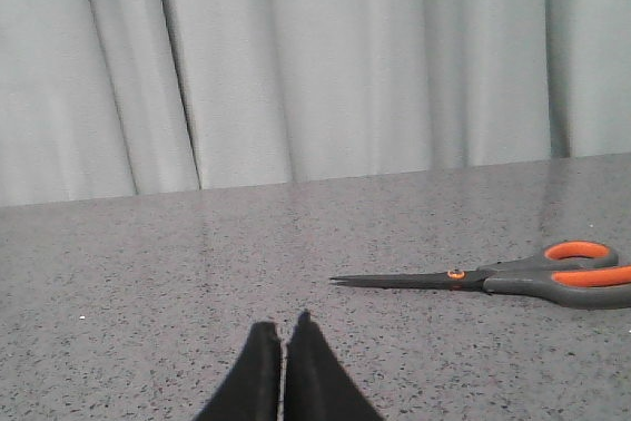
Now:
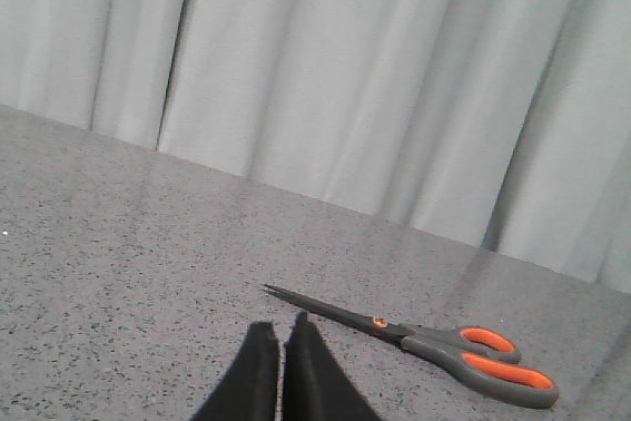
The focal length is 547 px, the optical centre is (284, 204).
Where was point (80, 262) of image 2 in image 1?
[154, 319]
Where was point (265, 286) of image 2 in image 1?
[332, 280]
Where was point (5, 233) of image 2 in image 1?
[82, 317]
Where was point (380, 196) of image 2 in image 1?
[426, 148]
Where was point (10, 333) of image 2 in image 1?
[106, 406]
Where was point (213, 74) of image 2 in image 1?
[222, 99]
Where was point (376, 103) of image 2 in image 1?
[385, 61]
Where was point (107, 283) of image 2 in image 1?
[182, 329]
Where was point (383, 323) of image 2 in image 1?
[459, 274]
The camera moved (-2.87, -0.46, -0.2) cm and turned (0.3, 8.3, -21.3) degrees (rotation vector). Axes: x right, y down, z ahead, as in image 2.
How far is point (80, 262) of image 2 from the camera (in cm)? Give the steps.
Same point in image 1: (154, 319)
Lens distortion: small
Without the rotation = (154, 319) rotated by (-0.3, -8.3, 21.3) degrees = (32, 255)
Shift in x = 32 - 80 = -48 px
Pixels from centre = 32 - 284 = -252 px
Depth = (focal length * move right - pixels from centre * move ahead) / shift = (547 * (-2.87) - (-252) * (-0.2)) / (-48) = (-1569.89 - 50.4) / (-48) = -1620.29 / (-48) = 33.8 cm
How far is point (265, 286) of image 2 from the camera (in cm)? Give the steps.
Same point in image 1: (332, 280)
Lens distortion: small
Without the rotation = (332, 280) rotated by (-0.3, -8.3, 21.3) degrees = (223, 281)
Shift in x = 223 - 265 = -42 px
Pixels from centre = 223 - 284 = -61 px
Depth = (focal length * move right - pixels from centre * move ahead) / shift = (547 * (-2.87) - (-61) * (-0.2)) / (-42) = (-1569.89 - 12.2) / (-42) = -1582.09 / (-42) = 37.7 cm
